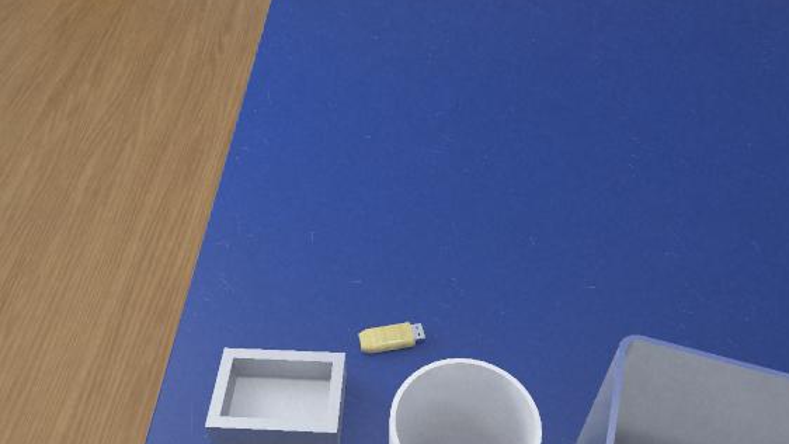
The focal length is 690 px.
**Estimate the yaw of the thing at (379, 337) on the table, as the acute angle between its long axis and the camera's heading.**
77 degrees.

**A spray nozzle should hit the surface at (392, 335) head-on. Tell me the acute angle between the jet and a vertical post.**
1 degree.

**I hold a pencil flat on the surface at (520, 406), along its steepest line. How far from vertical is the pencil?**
0 degrees.

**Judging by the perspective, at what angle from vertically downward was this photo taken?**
45 degrees.

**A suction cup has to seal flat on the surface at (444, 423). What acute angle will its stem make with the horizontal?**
0 degrees.

